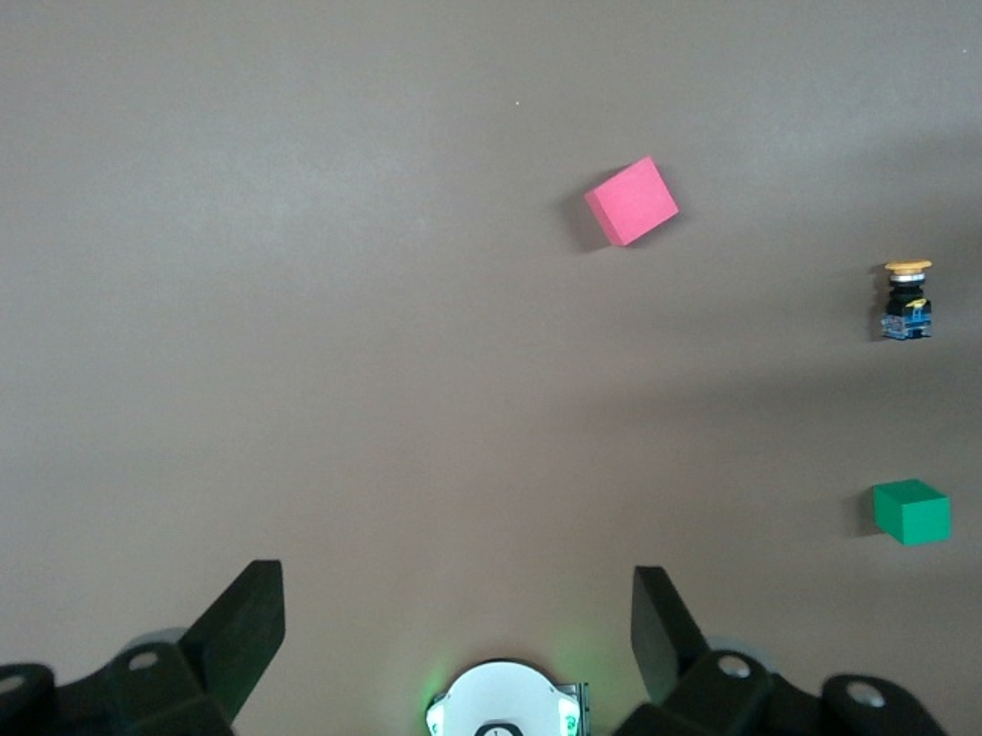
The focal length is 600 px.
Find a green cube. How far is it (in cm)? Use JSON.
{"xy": [912, 512], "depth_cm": 62.3}
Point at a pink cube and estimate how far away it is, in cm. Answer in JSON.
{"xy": [632, 203], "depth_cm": 54.6}
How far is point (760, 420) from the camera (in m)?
0.65
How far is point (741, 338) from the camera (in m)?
0.63
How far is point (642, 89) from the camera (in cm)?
58.1
